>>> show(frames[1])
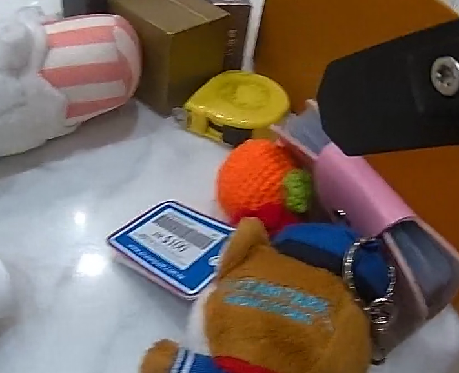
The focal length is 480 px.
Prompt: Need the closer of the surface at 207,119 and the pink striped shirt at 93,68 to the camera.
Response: The pink striped shirt at 93,68 is closer to the camera.

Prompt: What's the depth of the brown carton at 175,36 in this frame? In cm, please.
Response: The brown carton at 175,36 sits about 23.4 cm away.

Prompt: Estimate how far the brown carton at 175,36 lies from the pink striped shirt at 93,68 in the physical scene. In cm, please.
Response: Best guess: 4.5 cm.

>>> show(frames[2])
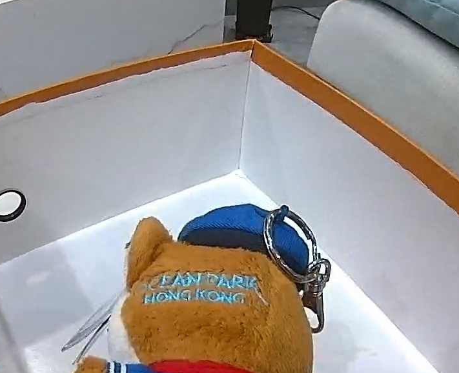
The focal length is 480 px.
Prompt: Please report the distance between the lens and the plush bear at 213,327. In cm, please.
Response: The depth is 11.6 cm.

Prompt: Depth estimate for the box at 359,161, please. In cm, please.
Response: 25.9 cm, roughly.

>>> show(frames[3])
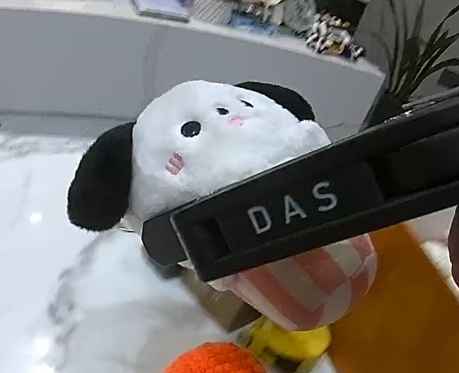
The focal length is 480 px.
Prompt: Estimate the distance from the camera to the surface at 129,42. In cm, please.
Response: 117.3 cm, roughly.

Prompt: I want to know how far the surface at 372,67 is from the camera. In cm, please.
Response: The surface at 372,67 sits about 151.3 cm away.

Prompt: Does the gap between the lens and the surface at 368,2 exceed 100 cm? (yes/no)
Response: yes

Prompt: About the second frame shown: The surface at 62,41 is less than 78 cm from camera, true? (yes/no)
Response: no

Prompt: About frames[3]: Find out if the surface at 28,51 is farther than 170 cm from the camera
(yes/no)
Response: no

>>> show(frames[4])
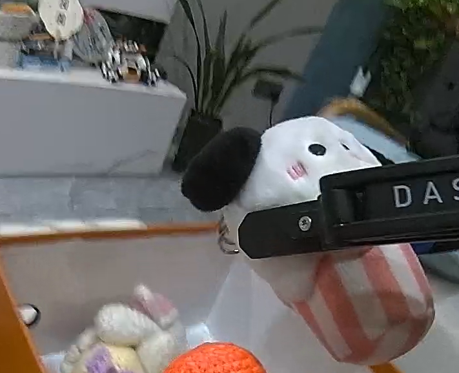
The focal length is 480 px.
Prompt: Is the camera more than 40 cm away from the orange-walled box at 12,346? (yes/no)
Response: no

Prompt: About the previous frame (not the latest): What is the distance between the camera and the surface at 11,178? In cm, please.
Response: The depth is 35.6 cm.

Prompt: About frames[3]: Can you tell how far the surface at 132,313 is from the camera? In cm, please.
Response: It's roughly 28.7 cm from the lens.

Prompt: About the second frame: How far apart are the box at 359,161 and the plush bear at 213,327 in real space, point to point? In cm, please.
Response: It comes to 16.9 cm.

